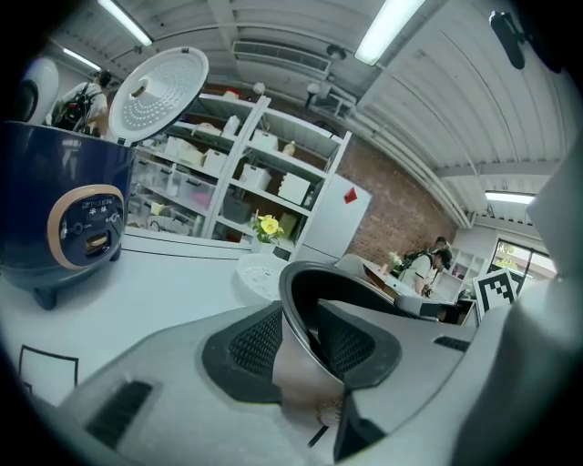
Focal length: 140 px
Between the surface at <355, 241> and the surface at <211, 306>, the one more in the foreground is the surface at <211, 306>.
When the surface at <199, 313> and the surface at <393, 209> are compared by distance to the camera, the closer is the surface at <199, 313>.
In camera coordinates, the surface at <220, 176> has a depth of 1.22 meters.
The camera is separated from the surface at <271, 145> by 1.24 meters.
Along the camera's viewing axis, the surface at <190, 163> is 1.16 meters out.
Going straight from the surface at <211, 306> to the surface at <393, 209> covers 2.67 meters.
